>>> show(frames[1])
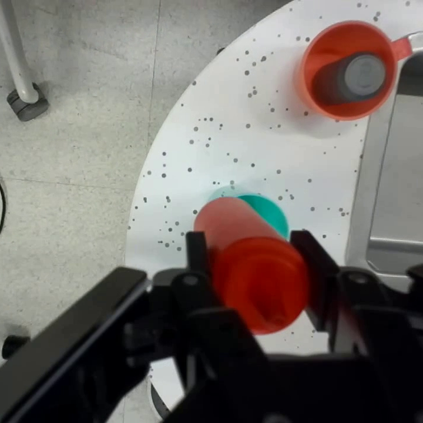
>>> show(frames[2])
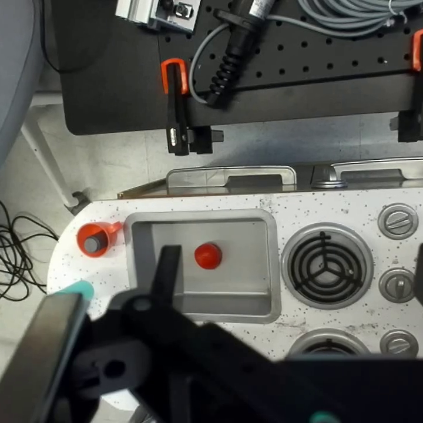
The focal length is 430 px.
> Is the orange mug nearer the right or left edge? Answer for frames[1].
right
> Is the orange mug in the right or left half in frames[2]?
left
